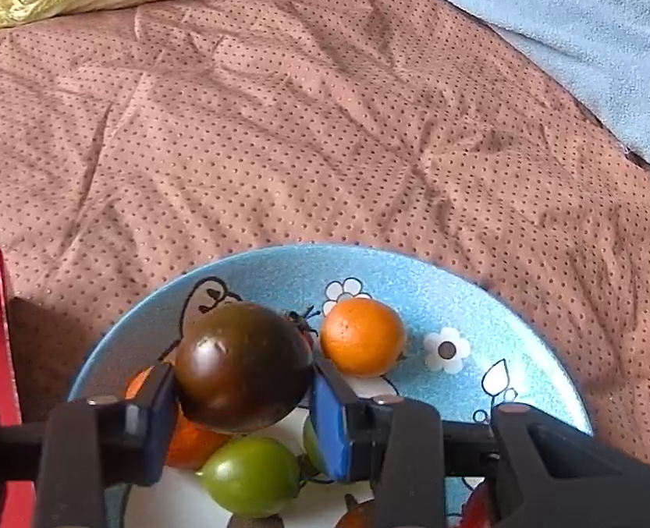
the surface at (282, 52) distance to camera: 14.9 inches
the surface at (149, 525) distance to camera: 7.6 inches
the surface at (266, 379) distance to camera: 5.4 inches
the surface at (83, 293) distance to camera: 9.8 inches
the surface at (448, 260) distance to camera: 11.2 inches
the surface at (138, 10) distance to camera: 16.3 inches
